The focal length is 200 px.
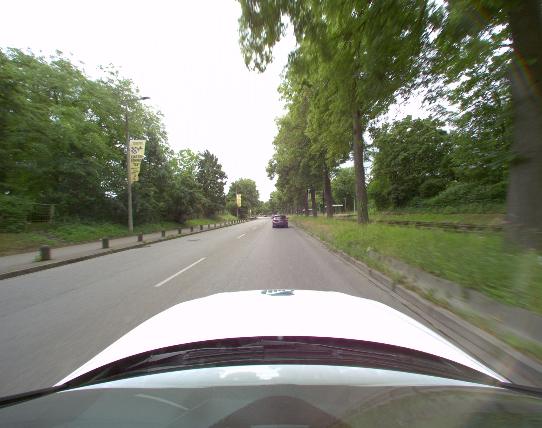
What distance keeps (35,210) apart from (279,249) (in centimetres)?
1372

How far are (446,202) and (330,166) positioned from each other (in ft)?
56.8

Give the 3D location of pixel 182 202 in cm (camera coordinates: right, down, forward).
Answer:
(-1176, -133, 2576)

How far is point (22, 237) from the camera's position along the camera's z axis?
32.9 feet

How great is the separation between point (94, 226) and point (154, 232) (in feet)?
15.8

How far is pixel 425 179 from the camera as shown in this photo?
2747 centimetres

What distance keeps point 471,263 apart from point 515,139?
116 inches

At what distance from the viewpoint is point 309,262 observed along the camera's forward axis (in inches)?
254

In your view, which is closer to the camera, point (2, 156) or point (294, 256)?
point (294, 256)

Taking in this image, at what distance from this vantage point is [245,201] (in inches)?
2788

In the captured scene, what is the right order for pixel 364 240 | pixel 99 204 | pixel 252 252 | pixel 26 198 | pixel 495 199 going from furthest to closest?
1. pixel 495 199
2. pixel 99 204
3. pixel 26 198
4. pixel 252 252
5. pixel 364 240

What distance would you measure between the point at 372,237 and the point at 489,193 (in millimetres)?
20069

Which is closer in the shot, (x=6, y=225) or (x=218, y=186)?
(x=6, y=225)

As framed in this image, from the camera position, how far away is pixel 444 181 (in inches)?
969

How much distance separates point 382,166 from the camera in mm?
33701

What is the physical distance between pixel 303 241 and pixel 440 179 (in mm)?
23859

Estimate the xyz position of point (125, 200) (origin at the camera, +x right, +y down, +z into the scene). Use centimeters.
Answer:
(-1265, -105, 1714)

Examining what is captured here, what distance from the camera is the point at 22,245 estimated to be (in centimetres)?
947

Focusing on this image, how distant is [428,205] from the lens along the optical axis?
25025 millimetres

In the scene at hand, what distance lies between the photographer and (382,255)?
5.26 meters

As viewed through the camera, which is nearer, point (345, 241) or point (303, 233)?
point (345, 241)

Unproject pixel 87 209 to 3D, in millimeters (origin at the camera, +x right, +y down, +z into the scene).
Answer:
(-13334, -233, 14446)

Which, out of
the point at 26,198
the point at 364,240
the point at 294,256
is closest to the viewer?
the point at 364,240
